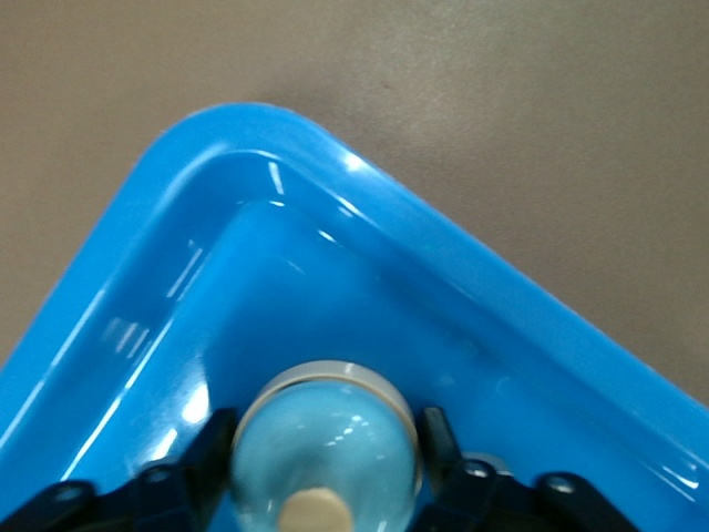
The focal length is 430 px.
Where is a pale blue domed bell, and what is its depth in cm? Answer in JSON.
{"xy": [327, 437], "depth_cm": 11.8}
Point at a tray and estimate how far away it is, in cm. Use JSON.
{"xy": [331, 221], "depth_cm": 13.8}
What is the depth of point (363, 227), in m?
0.124
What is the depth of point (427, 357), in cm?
15.0
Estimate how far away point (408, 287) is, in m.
0.148
